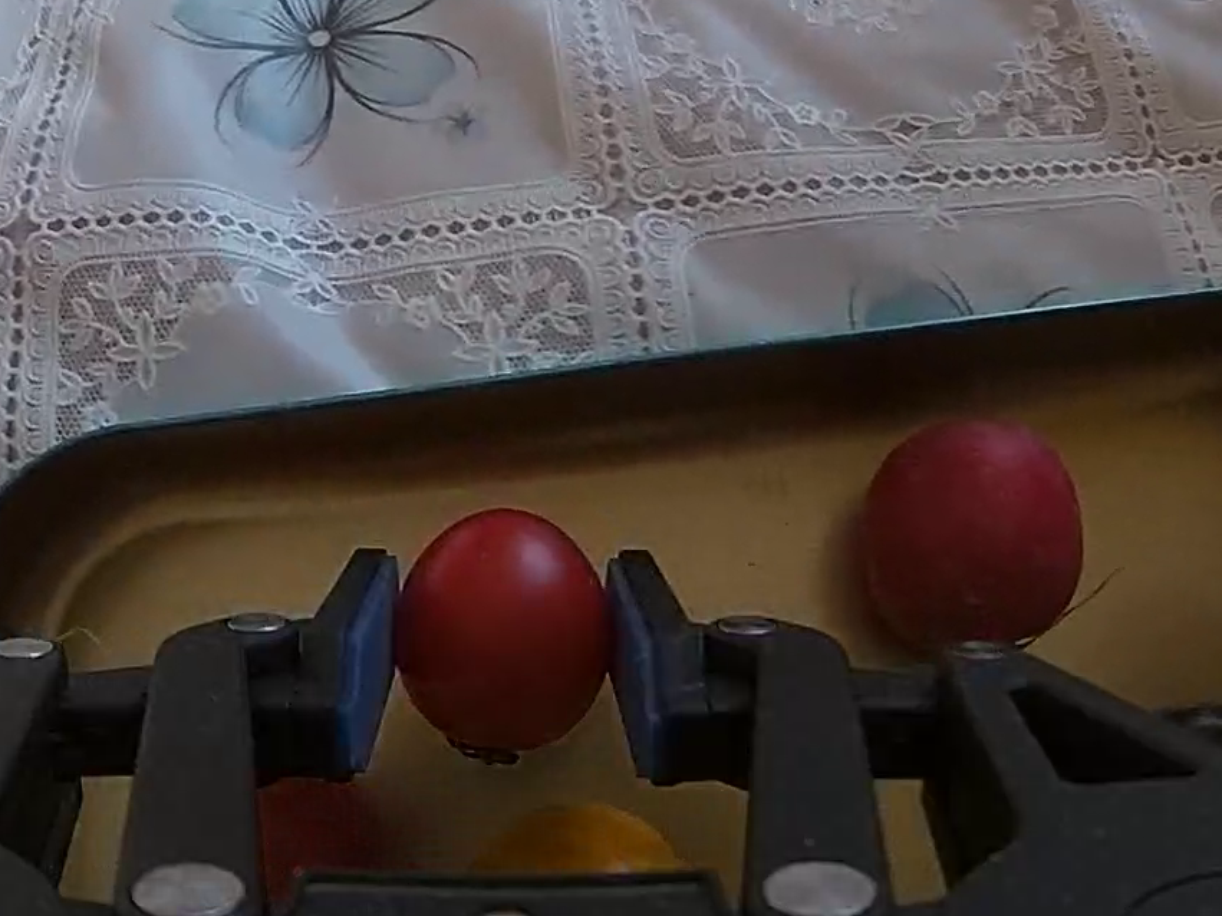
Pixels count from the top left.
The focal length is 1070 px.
<question>From the camera's view, which way should the loose red fruit at (974, 533) not be slid if it is meant to get closer to the small red fruit at (500, 626) sideways: left or right?</question>
<answer>right</answer>
<question>To decrease the gap between the loose red fruit at (974, 533) and the small red fruit at (500, 626) by moving only the loose red fruit at (974, 533), do I sweep it left or right in the image?</question>
<answer>left</answer>
